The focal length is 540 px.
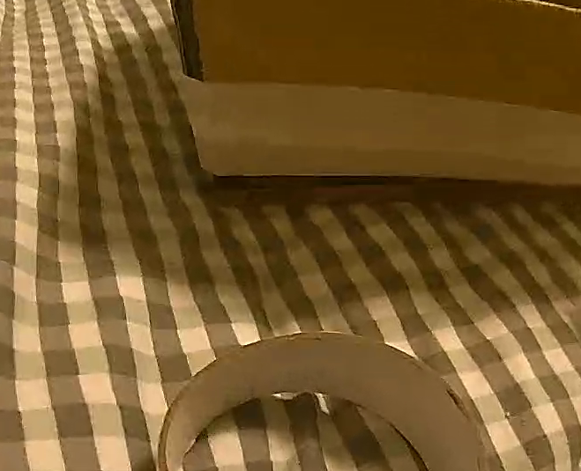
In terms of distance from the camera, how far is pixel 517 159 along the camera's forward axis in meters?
0.218

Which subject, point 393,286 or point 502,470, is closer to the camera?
point 502,470

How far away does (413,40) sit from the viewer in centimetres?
17.4

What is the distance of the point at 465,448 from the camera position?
13.4cm

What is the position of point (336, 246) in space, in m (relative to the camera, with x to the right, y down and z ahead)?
(0.018, 0.004, 0.222)

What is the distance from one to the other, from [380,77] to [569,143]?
0.288 ft

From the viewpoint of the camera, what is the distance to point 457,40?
6.80 inches

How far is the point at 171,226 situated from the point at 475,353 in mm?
124

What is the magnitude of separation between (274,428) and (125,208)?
4.26 inches

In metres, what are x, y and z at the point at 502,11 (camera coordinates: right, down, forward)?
(0.068, -0.079, 0.162)

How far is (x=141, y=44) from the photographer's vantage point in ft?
1.023

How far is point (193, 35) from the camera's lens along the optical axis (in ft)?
0.570

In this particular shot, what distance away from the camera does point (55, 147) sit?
0.698 ft

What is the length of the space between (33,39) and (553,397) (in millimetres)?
333

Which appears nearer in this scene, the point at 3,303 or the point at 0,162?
the point at 3,303

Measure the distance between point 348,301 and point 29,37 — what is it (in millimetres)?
260

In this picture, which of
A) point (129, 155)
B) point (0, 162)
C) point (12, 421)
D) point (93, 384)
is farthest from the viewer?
point (129, 155)

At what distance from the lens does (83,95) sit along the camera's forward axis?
0.250 meters

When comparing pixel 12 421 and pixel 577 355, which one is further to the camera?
pixel 577 355

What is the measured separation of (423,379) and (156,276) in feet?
0.322

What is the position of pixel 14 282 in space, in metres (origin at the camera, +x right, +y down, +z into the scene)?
(-0.085, 0.010, 0.154)

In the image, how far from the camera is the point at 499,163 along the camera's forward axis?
220 mm

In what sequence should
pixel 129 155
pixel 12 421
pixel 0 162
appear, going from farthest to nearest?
pixel 129 155, pixel 0 162, pixel 12 421
